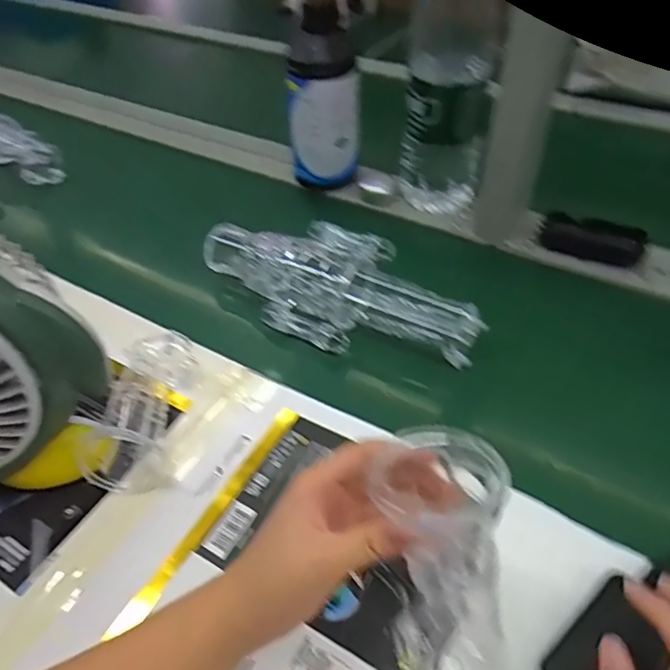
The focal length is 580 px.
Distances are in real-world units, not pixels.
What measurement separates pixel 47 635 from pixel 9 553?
73 millimetres

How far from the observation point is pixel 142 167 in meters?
1.269

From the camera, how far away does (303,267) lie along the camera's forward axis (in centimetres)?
58.0

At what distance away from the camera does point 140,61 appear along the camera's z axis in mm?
1902

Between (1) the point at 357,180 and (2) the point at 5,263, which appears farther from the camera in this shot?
(1) the point at 357,180

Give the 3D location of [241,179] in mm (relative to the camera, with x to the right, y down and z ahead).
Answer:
(-217, -360, 1319)

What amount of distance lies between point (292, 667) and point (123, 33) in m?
1.961

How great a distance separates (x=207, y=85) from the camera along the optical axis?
207.0cm

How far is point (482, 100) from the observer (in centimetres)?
63.7

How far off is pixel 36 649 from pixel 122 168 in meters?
1.093

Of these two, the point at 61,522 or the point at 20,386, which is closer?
the point at 20,386

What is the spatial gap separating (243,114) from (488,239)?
5.804ft

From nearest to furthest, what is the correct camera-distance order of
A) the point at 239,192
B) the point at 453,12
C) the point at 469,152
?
the point at 453,12 < the point at 469,152 < the point at 239,192

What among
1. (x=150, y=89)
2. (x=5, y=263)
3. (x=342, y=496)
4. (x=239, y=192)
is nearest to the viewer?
(x=342, y=496)

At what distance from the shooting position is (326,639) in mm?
381

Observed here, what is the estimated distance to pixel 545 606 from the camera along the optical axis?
38.4 centimetres

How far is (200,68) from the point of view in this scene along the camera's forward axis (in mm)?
2003

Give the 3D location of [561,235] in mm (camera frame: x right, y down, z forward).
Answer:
(255, -112, 658)

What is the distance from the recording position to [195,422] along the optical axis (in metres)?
0.508

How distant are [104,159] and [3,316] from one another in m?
0.984

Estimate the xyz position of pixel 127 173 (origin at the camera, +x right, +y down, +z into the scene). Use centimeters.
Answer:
(-46.7, -36.3, 127.8)

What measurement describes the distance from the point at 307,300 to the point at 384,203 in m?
0.222

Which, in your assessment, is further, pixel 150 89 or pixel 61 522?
pixel 150 89
